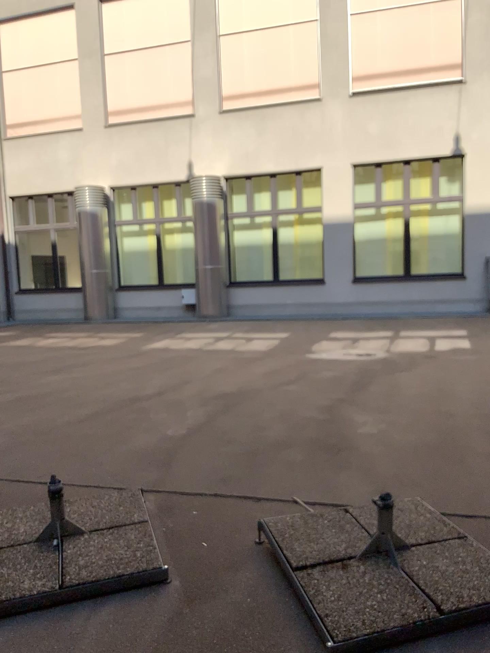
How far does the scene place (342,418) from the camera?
462 centimetres

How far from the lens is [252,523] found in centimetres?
275

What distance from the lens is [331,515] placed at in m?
2.60

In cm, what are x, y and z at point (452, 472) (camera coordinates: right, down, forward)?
(125, 89, 334)

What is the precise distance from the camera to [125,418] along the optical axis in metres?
4.80

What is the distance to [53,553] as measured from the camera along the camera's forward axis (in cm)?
239

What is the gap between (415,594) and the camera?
2029 mm

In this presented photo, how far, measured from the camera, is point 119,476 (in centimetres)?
345

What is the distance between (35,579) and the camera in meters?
2.25

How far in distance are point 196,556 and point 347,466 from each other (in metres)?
1.32

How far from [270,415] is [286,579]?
2561 mm

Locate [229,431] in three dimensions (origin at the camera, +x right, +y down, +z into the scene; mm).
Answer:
(-130, 848, 4387)

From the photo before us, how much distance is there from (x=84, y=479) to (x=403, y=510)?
193 cm

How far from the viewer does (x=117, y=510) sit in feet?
8.98

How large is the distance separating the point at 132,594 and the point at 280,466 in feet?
4.82

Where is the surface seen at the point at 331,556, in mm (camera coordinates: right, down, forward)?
(354, 956, 2275)
